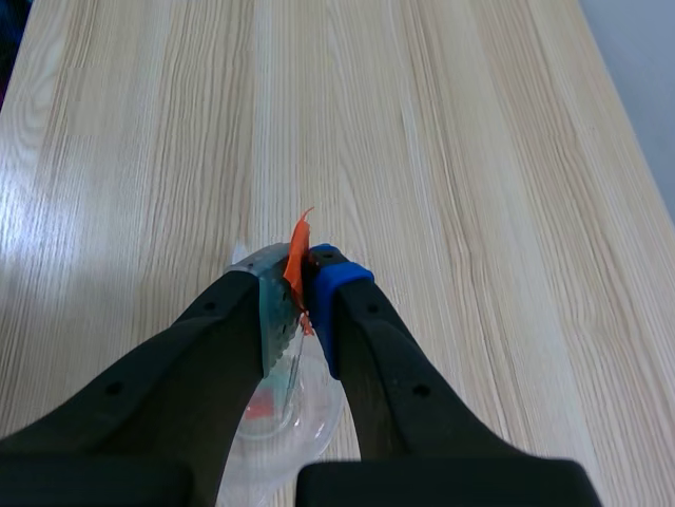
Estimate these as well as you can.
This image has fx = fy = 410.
viewer distance to the surface at (349, 359):
9.3 cm
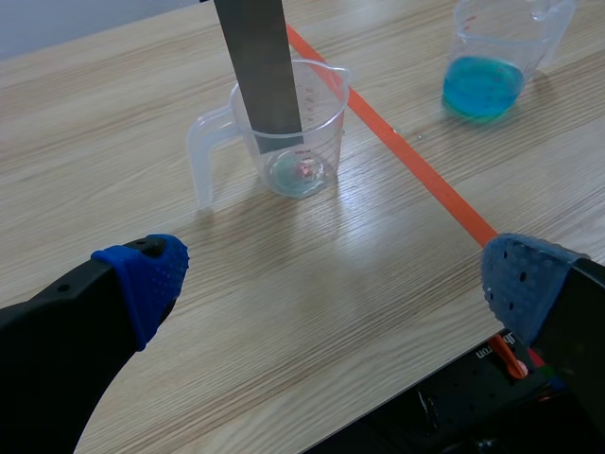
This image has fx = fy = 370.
viewer distance to the surface at (484, 317):
26.9 cm
